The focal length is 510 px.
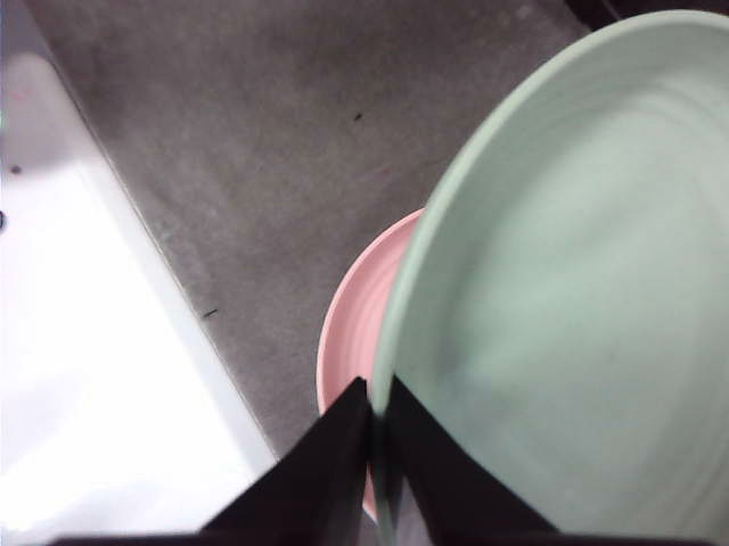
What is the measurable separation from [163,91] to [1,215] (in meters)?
0.129

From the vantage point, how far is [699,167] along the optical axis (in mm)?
156

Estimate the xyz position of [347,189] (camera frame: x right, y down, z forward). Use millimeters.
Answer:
(-16, -53, 330)

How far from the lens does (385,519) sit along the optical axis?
0.348ft

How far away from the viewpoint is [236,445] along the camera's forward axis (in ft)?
0.970

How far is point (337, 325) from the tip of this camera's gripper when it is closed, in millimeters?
164

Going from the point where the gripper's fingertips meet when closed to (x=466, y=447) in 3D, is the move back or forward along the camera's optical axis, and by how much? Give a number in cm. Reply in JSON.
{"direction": "forward", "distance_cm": 2.0}

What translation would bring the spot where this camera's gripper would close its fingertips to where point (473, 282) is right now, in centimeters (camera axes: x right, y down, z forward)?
(2.6, -2.7, 1.3)

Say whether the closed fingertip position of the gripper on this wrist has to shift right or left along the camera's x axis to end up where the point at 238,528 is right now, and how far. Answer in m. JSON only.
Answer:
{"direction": "left", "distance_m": 0.019}

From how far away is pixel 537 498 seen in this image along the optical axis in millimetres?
160

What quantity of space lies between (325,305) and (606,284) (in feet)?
0.612

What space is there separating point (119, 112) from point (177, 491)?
0.244 meters

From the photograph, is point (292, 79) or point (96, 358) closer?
point (96, 358)

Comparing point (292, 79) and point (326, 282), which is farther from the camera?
point (292, 79)

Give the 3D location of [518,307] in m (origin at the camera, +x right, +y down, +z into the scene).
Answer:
(0.041, 0.010, 0.145)

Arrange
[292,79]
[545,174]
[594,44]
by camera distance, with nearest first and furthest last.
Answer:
[594,44] < [545,174] < [292,79]

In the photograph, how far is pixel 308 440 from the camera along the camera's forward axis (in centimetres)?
9.1

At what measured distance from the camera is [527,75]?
0.349m

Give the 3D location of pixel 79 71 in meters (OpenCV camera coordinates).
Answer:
(-0.200, -0.136, 0.350)

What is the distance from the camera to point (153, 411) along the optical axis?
0.983 ft

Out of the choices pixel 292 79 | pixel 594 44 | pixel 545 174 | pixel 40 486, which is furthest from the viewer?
pixel 292 79

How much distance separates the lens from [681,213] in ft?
0.526

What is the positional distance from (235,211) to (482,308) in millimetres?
226

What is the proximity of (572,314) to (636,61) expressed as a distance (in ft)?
0.230

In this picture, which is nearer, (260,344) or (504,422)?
(504,422)

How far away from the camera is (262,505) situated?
7.2 cm

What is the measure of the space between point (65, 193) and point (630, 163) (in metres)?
0.327
